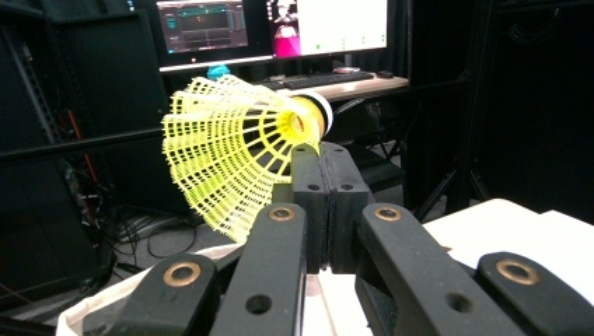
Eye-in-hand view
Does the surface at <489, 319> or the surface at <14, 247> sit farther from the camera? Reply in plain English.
From the camera's viewpoint, the farther of the surface at <489, 319> and the surface at <14, 247> is the surface at <14, 247>.
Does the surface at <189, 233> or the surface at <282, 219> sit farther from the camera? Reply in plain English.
From the camera's viewpoint, the farther of the surface at <189, 233> and the surface at <282, 219> is the surface at <189, 233>.
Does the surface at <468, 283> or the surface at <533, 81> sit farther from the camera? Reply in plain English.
From the camera's viewpoint, the farther of the surface at <468, 283> and the surface at <533, 81> is the surface at <533, 81>.
